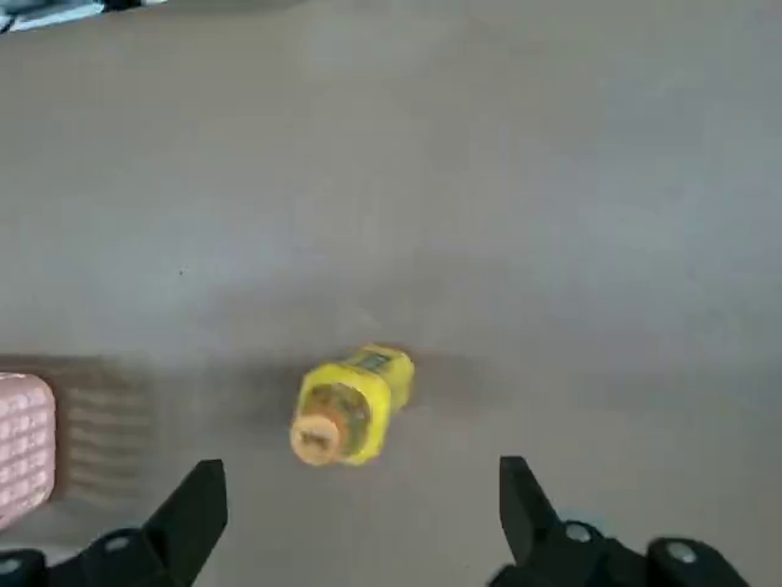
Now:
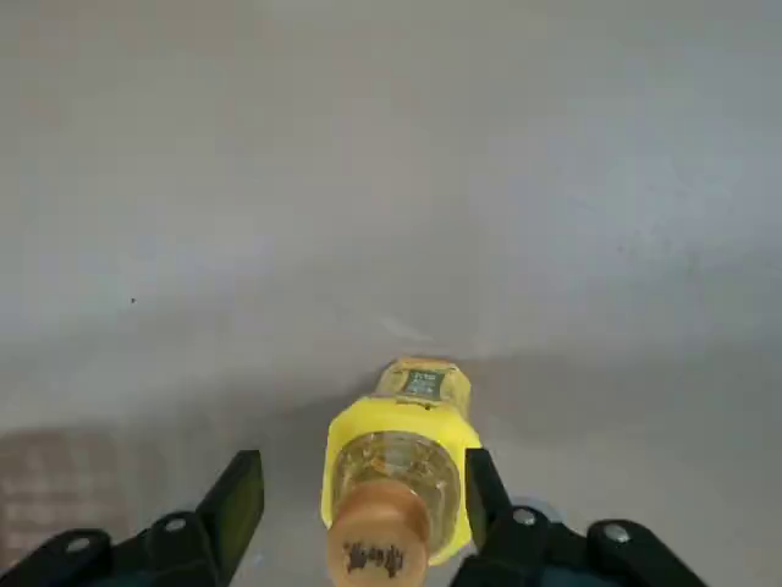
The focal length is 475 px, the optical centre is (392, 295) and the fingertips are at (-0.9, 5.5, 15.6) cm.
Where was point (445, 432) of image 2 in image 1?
[371, 390]
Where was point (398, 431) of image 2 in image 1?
[344, 384]
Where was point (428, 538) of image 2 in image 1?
[350, 439]
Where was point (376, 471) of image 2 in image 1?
[327, 402]
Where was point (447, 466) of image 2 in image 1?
[368, 408]
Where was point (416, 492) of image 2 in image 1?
[349, 416]
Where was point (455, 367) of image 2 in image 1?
[404, 355]
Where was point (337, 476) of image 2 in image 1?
[306, 401]
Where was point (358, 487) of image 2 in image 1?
[318, 409]
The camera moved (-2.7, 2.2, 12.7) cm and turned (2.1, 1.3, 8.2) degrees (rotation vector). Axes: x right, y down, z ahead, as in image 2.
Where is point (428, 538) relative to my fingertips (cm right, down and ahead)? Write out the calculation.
Same point in image 1: (350, 439)
Lens distortion: small
Corrected for the turn = (350, 439) rotated by (-2.1, -1.3, -8.2) degrees = (361, 464)
Shift in y = 464 - 538 = -74 px
Pixels from centre = 464 - 295 = 169 px
Depth = (focal length * move down - pixels from centre * move ahead) / shift = (475 * 2.2 - 169 * 12.7) / (-74) = (1045 - 2146.3) / (-74) = -1101.3 / (-74) = 14.9 cm
Right of the camera = (x - centre x) * depth / focal length = (428 - 392) * 14.9 / 475 = 1.1 cm
Down from the camera = (y - centre y) * depth / focal length = (538 - 295) * 14.9 / 475 = 7.6 cm
Offset = (right, down, depth) - fingertips = (1.1, 7.6, 14.9) - (-0.9, 5.5, 15.6) = (2.0, 2.1, -0.7) cm
Between the fingers? no
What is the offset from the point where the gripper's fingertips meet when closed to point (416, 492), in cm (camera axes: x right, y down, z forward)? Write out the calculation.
Same point in image 1: (349, 416)
Lens distortion: small
Corrected for the turn = (349, 416) rotated by (-2.1, -1.3, -8.2) degrees = (357, 441)
Shift in x = 357 - 416 = -59 px
Pixels from centre = 357 - 392 = -35 px
Depth = (focal length * move right - pixels from centre * move ahead) / shift = (475 * (-2.7) - (-35) * 12.7) / (-59) = (-1282.5 - (-444.5)) / (-59) = -838 / (-59) = 14.2 cm
Right of the camera = (x - centre x) * depth / focal length = (416 - 392) * 14.2 / 475 = 0.7 cm
Down from the camera = (y - centre y) * depth / focal length = (492 - 295) * 14.2 / 475 = 5.9 cm
Offset = (right, down, depth) - fingertips = (0.7, 5.9, 14.2) - (-0.9, 5.5, 15.6) = (1.6, 0.4, -1.4) cm
Between the fingers? yes
